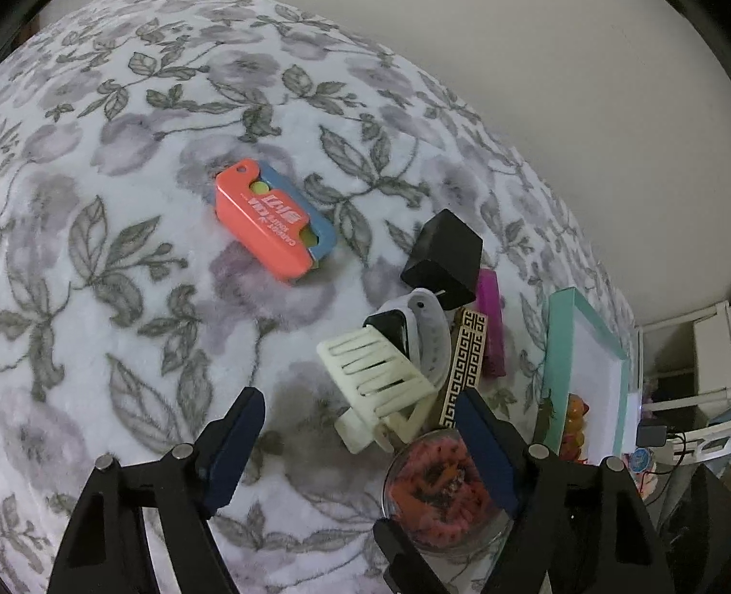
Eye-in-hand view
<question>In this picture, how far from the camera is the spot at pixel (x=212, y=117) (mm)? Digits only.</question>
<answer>151</answer>
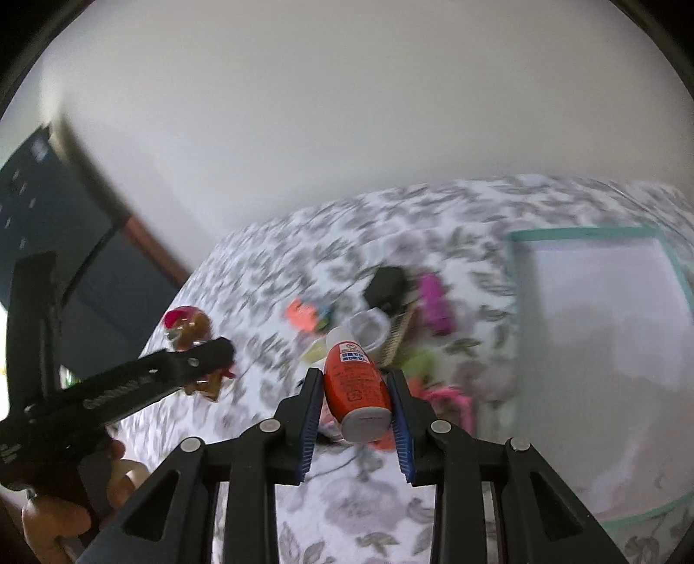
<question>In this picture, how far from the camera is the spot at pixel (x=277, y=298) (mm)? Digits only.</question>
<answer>425</answer>
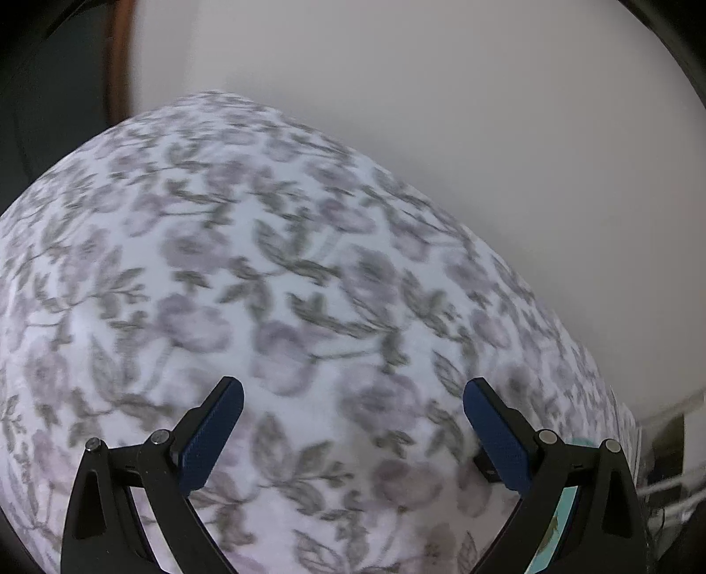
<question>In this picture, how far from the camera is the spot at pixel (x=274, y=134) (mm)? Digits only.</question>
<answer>332</answer>
